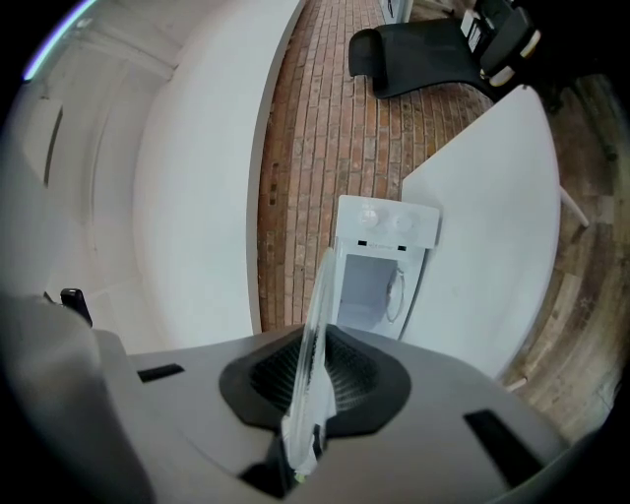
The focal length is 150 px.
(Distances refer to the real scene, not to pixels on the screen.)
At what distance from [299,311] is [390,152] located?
94.5 centimetres

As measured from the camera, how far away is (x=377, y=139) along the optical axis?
1.831ft

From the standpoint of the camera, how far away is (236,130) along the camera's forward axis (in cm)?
54.4

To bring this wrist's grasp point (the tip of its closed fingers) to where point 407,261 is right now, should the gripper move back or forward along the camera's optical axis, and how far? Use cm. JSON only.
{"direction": "forward", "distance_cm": 24.6}

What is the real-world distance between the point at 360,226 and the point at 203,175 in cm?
83.4

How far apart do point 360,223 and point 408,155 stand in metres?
0.532

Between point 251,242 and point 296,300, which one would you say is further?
point 296,300

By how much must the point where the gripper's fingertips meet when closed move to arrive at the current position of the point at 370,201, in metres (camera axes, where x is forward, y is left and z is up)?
(0.201, -0.125, 0.161)

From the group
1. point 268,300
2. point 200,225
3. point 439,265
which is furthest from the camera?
point 268,300

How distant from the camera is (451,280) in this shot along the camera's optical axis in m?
0.242

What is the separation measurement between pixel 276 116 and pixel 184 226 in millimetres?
821

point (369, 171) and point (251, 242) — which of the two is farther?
point (251, 242)

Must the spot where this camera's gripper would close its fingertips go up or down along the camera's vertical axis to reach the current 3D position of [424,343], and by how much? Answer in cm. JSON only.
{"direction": "down", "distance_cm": 17.6}

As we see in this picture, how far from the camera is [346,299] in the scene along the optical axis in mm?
640

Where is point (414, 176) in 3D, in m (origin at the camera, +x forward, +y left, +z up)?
(0.442, -0.348, 0.263)

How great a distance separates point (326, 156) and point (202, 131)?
730 millimetres

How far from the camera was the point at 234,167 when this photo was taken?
0.584 m

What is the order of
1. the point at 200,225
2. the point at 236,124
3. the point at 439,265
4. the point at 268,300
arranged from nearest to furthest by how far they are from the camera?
the point at 439,265 < the point at 236,124 < the point at 200,225 < the point at 268,300

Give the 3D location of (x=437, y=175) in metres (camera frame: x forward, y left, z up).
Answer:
(0.301, -0.314, 0.196)

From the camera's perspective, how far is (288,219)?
726mm

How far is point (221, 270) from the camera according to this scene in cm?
70.9

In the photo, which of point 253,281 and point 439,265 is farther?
point 253,281

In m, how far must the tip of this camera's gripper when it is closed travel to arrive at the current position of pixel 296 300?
0.751

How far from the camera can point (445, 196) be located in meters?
0.275

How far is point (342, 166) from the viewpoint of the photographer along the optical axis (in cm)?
62.2

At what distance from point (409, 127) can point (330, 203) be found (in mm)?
540

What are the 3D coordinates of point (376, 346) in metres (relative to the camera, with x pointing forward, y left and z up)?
(0.069, -0.032, -0.051)
